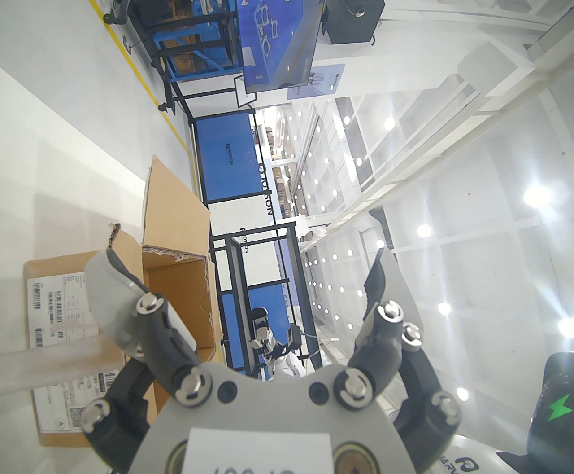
Input: Can you tell if the spot at pixel <443, 220> is closer to the camera than the spot at pixel <202, 306>?
Output: no
Input: What's the depth to the spot at pixel <507, 184> in m?
Output: 3.77 m
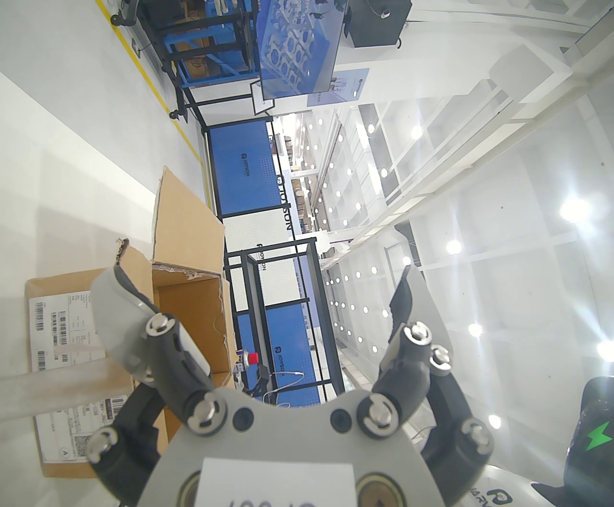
Input: Can you tell if the spot at pixel <220, 337> is closer to the camera than the spot at pixel <268, 358>?
Output: yes
Input: What's the depth to the spot at pixel <312, 67> in m?
Output: 2.34 m
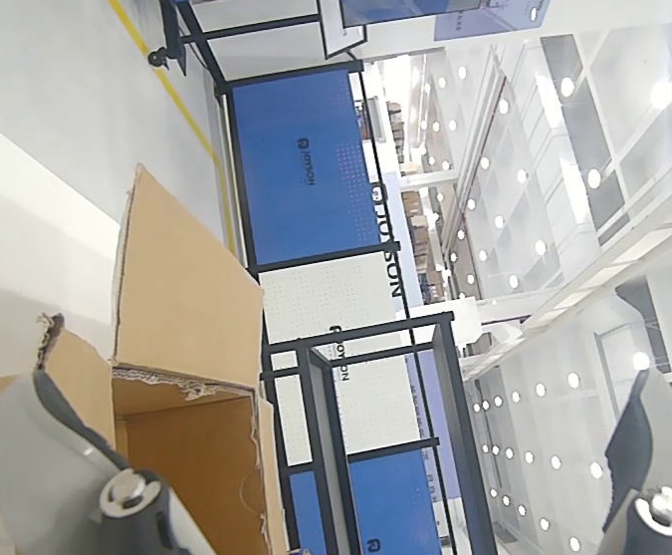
Input: Can you tell if the spot at pixel <355, 212> is closer to the camera than the spot at pixel <130, 175>?
Output: no
Input: What's the depth to the spot at pixel <181, 149> in m?
Output: 2.98 m
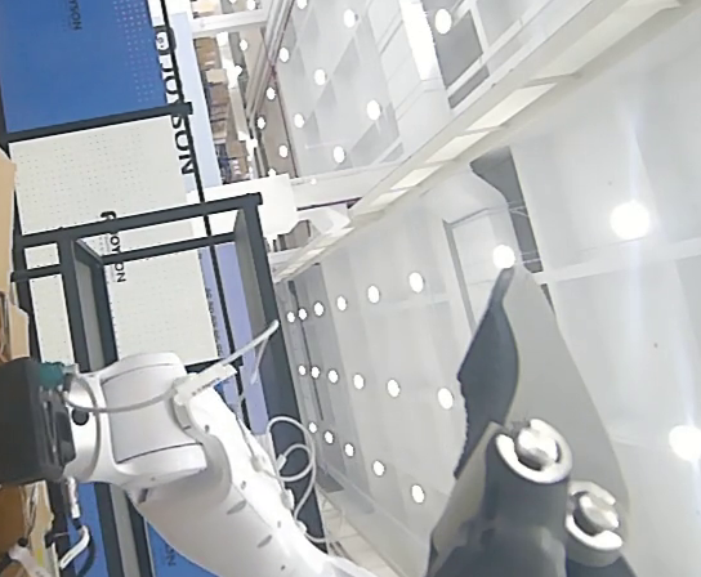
Input: Can you tell if the spot at pixel <407, 161> is closer to the camera than the spot at pixel <93, 115>?
Output: no
Input: What's the depth to the spot at pixel <246, 54> in m?
Output: 4.95 m
